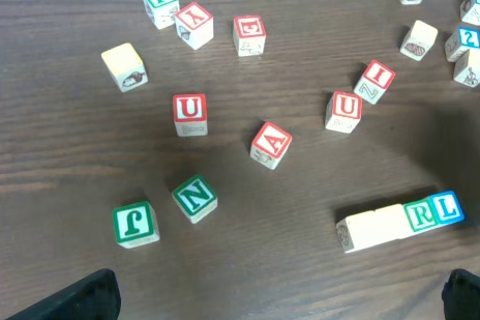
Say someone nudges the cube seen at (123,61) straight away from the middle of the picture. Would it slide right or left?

left

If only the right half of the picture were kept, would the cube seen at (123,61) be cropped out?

yes

